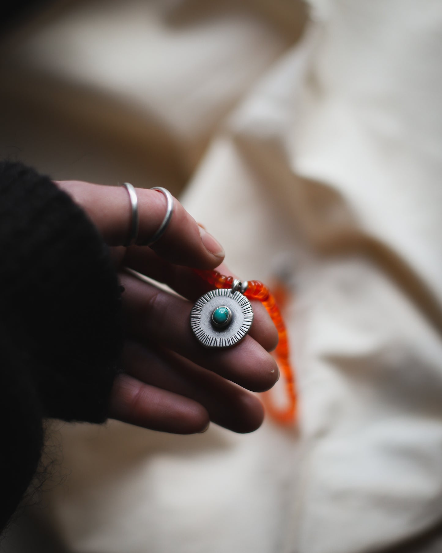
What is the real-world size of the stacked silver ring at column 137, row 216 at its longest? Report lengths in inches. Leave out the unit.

0.8

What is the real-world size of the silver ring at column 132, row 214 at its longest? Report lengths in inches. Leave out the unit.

0.8

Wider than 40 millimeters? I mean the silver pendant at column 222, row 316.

no

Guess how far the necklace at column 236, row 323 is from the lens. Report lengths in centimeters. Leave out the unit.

21.7

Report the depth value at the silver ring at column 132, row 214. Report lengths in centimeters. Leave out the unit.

20.6

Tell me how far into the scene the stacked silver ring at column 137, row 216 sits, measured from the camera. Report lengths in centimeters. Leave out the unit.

20.6

